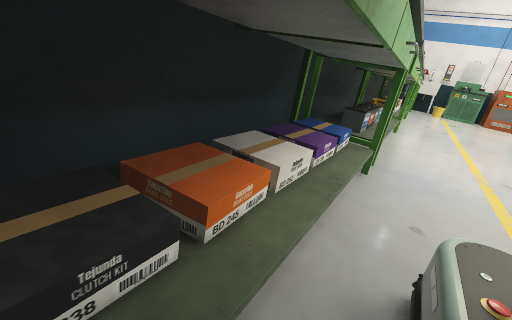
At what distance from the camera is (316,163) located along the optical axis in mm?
1209

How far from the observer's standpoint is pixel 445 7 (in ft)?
23.32

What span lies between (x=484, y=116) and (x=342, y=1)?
8.89m

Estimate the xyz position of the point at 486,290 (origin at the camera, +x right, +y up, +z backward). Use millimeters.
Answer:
(438, -248, -493)

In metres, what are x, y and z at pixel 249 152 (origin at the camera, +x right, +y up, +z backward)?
(-0.023, 0.027, -0.920)

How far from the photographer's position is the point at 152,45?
877mm

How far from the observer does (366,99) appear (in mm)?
4644

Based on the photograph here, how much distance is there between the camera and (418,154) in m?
2.59

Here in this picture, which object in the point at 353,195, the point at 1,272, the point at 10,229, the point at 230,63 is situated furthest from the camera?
the point at 353,195

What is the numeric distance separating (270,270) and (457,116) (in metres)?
8.50

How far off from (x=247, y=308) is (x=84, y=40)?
834mm

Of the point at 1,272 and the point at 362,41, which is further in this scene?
the point at 362,41

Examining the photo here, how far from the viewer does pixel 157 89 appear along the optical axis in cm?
95.0

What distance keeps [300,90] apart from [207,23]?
975 mm

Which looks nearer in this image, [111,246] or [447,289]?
[111,246]

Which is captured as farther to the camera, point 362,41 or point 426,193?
point 426,193

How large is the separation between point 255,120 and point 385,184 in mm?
920

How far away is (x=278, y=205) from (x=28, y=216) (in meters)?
0.59

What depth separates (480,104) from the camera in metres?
6.68

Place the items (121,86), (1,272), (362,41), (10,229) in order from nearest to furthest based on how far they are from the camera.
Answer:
1. (1,272)
2. (10,229)
3. (362,41)
4. (121,86)

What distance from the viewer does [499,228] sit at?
1.35 metres

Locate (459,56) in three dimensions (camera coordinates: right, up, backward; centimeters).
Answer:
(562.3, 286.0, -717.4)

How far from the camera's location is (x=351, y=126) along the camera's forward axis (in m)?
2.13
